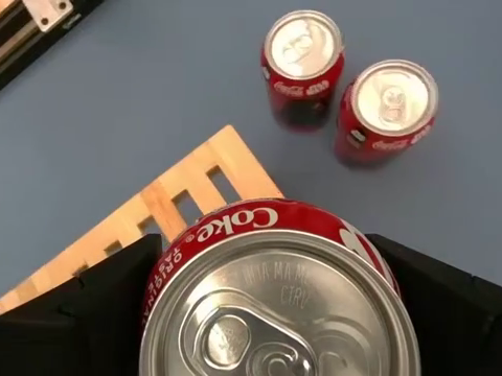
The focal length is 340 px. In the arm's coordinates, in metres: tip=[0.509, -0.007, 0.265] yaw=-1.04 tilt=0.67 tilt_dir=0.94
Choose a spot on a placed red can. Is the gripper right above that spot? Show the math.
Placed red can: pixel (390, 97)
Going straight down, the gripper lands at: (263, 250)
Error right in the picture ≈ 0.064 m
Error up in the picture ≈ 0.110 m
Picture right, in the arm's axes = (cos(yaw), sin(yaw)) = (cos(-1.04), sin(-1.04)) = (0.506, -0.862)
Picture up, in the arm's axes = (-sin(yaw), cos(yaw)) = (0.862, 0.506)
Move = error right * picture right + error up * picture up = 0.064 * (0.506, -0.862) + 0.110 * (0.862, 0.506) = (0.127, 0.000) m
Target = tip + move = (0.509, -0.007) + (0.127, 0.000) = (0.636, -0.007) m
Length of the move = sqrt(0.127^2 + 0.000^2) = 0.127 m
Lined up (within 0.02 m)? 0.127 >= 0.02, so no
